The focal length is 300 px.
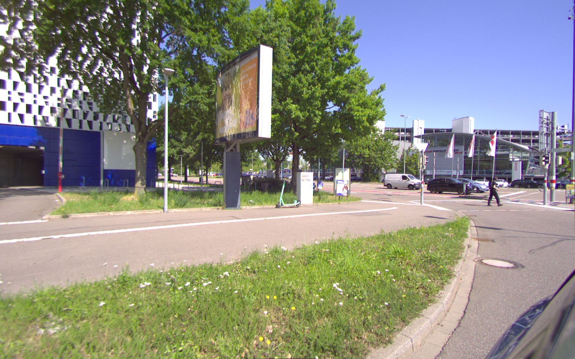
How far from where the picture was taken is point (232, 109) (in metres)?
11.1

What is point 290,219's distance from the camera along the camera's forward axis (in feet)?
30.3

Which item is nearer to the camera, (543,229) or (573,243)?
(573,243)

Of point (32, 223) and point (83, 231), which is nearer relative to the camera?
point (83, 231)

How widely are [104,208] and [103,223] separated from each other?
1.71m

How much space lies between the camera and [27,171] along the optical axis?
2947cm

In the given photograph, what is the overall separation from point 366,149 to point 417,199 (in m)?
37.6

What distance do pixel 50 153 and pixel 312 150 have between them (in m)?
20.7

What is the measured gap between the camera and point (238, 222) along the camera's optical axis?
8.39 m

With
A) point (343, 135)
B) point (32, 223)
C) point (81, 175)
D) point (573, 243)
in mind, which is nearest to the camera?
point (573, 243)

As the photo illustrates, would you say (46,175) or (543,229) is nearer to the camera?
(543,229)

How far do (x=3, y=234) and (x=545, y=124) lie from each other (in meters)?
28.9

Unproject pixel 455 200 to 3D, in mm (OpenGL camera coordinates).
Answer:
(12568, -1743, -21790)

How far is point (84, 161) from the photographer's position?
81.3ft

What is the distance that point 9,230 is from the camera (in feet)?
22.5

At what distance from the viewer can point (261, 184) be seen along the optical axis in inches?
1116

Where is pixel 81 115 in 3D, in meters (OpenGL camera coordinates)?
(-19.91, 5.80, -29.34)

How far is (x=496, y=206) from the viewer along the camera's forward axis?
17.5m

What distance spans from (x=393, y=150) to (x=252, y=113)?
55239 mm

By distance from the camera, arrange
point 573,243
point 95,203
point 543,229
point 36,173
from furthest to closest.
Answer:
point 36,173, point 95,203, point 543,229, point 573,243

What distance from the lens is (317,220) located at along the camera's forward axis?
30.1 ft

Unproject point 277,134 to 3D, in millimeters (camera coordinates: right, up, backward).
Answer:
(-429, 2957, -21734)

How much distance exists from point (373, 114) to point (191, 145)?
3746 cm
